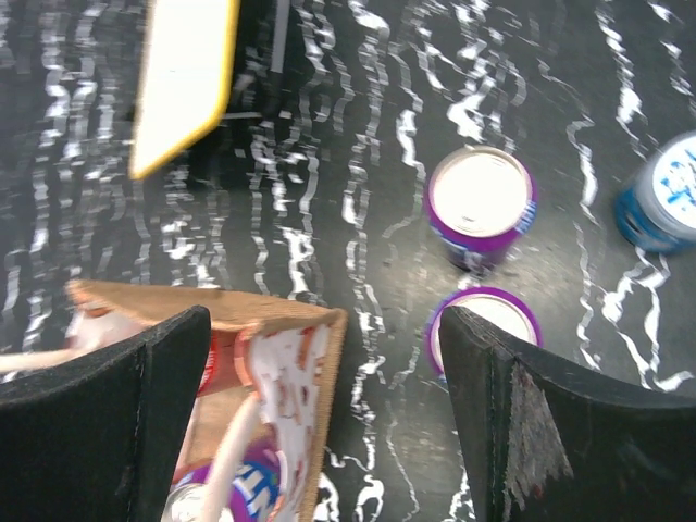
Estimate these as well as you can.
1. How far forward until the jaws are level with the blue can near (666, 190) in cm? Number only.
11.4
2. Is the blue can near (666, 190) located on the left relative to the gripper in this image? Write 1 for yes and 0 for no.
0
